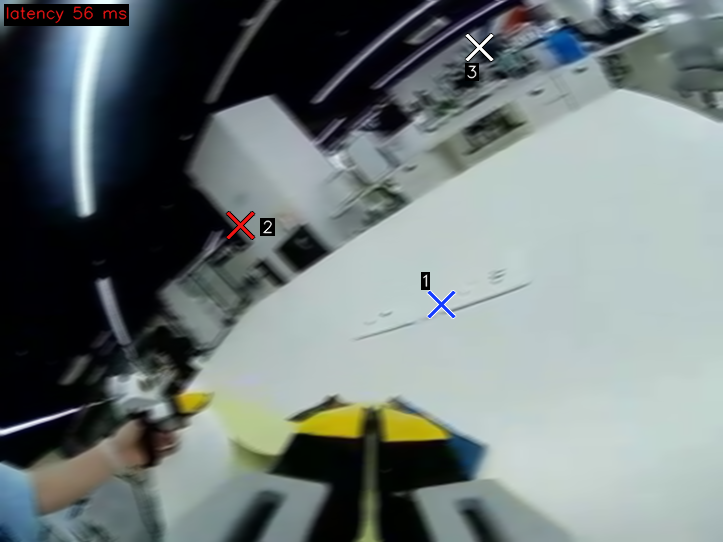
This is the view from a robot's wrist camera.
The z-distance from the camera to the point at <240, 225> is 322.0 cm.
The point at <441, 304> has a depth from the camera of 38.5 cm.
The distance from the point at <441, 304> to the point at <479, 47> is 574.7 cm.
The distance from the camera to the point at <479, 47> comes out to 379.2 cm.
